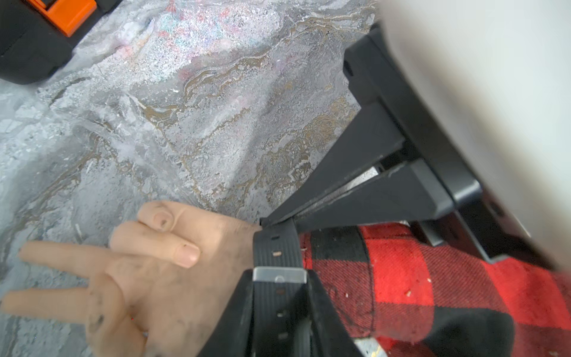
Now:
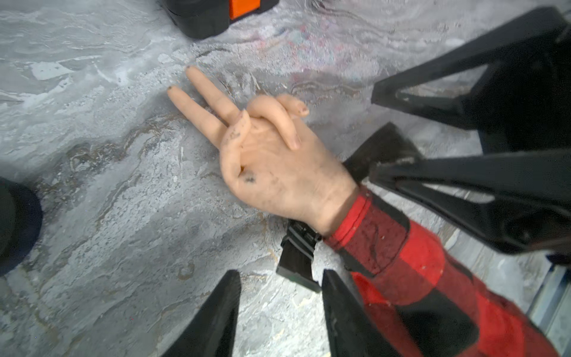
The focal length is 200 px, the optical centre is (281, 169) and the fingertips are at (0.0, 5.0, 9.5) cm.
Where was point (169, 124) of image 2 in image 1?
[48, 204]
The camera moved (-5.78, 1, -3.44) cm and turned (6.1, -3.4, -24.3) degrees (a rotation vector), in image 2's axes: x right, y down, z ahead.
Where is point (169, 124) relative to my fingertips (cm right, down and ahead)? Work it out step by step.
Same point in image 1: (48, 204)
Lens distortion: small
Without the rotation = (48, 204) rotated by (-6.1, 3.4, 24.3) degrees = (76, 131)
Disparity in x = 76 - 169 = -93 px
Pixels from centre = 76 - 281 = -205 px
Depth = (focal length * move right - pixels from centre * move ahead) / disparity = (200 * (-5.78) - (-205) * (-3.44)) / (-93) = (-1156 - 705.2) / (-93) = -1861.2 / (-93) = 20.0 cm
Right of the camera ≈ -11.2 cm
Down from the camera ≈ -4.2 cm
From the fingertips = (right, down, depth) - fingertips = (-11.2, -4.2, 20.0) - (0.0, 5.0, 9.5) = (-11.2, -9.2, 10.5) cm
Is that point where the fingertips would close? no
